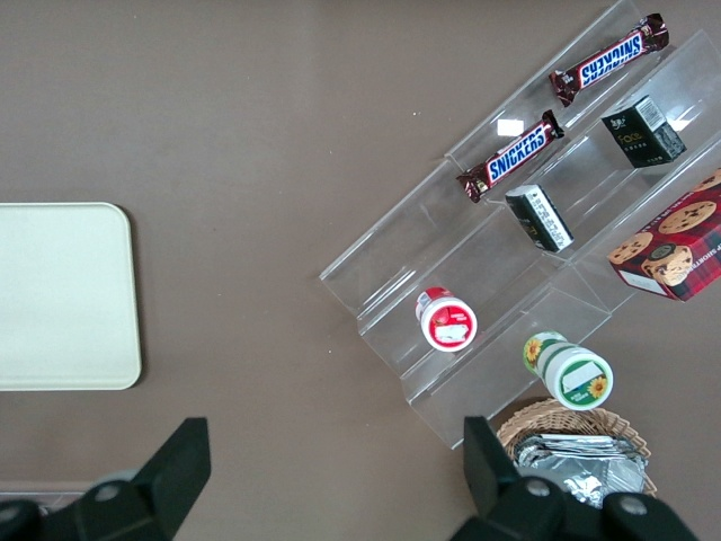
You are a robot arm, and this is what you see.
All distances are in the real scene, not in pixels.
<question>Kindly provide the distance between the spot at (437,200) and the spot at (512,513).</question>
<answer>51.5 centimeters</answer>
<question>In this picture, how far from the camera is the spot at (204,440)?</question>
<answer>13.7 centimeters</answer>
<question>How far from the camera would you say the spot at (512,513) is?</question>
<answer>9.1 centimeters</answer>
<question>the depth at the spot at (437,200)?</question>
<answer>58.4 centimeters</answer>
